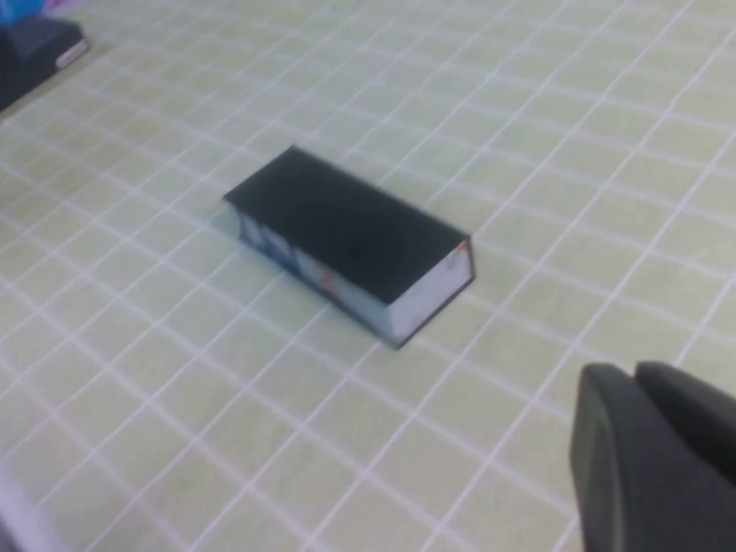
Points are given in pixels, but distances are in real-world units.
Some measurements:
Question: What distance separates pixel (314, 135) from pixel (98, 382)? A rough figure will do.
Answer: Around 28 cm

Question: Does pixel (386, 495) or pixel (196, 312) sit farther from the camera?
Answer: Pixel (196, 312)

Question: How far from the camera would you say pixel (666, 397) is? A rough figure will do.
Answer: Around 10 cm

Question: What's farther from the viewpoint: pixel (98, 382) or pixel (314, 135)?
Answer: Pixel (314, 135)

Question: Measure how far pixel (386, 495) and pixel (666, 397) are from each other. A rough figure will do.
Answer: Around 28 cm

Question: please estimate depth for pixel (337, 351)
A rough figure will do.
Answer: Around 43 cm

